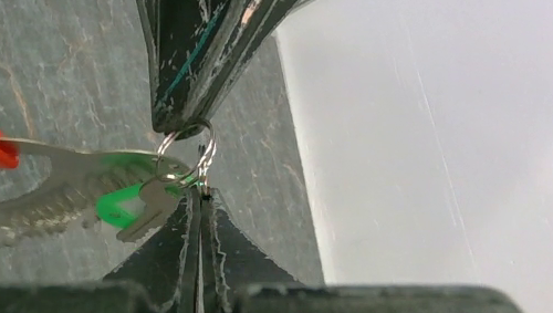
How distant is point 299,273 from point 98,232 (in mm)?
388

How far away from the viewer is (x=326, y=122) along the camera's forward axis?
0.93 m

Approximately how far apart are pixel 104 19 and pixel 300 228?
0.47 metres

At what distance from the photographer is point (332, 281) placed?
87.7 cm

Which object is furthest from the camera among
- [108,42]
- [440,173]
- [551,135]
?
[440,173]

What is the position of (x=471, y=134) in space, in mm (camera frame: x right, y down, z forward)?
(297, -35, 788)

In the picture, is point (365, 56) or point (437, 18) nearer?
point (437, 18)

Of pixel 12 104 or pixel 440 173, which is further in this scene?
pixel 440 173

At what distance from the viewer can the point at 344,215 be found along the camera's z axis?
0.89 metres

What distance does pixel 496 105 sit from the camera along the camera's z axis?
0.77 meters

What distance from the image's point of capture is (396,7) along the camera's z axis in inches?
34.32

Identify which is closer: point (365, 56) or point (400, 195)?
point (400, 195)

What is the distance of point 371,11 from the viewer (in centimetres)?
89.7

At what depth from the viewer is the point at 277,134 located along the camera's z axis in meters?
0.87

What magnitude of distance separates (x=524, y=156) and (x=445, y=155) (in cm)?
10.8

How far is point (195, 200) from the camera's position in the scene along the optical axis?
5.07 inches

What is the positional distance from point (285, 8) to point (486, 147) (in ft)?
2.29

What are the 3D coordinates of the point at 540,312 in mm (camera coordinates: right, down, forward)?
(359, 214, 721)

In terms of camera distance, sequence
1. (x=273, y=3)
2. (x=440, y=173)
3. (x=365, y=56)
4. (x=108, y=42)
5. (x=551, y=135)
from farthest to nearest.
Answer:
(x=365, y=56)
(x=440, y=173)
(x=551, y=135)
(x=108, y=42)
(x=273, y=3)

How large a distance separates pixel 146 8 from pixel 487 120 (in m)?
0.72

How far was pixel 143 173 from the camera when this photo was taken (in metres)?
0.15

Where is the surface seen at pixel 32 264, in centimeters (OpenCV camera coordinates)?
(-23.6, 10.6, 43.6)

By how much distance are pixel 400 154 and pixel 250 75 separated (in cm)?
29.0
